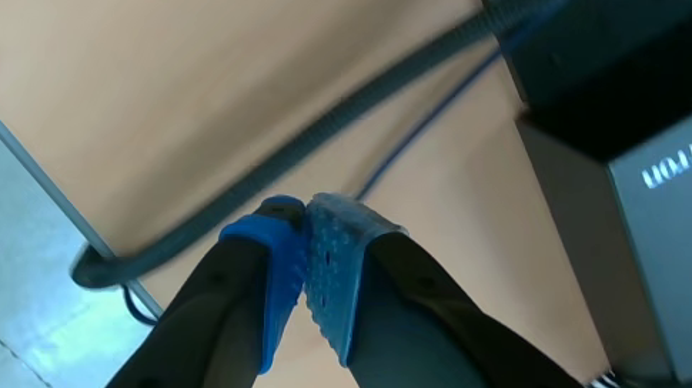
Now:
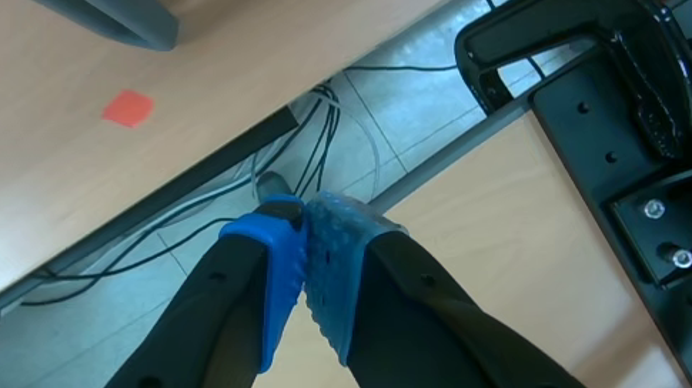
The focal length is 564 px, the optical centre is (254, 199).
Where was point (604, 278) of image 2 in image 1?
out of view
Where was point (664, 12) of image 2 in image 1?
out of view
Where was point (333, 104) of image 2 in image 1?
out of view
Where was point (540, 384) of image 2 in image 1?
on the gripper
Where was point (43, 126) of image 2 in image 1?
out of view
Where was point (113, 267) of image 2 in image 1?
out of view
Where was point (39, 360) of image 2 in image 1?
out of view
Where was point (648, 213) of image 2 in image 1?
out of view
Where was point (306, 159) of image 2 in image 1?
out of view
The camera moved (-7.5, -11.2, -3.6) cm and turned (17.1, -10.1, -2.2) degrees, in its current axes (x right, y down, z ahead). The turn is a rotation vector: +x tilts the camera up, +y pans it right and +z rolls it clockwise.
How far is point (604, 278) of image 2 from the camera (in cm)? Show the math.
Same point in image 1: out of view, so can't triangulate
Estimated depth ≈ 30.7 cm
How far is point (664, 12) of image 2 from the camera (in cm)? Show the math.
Same point in image 1: out of view, so can't triangulate
Estimated depth ≈ 24.6 cm
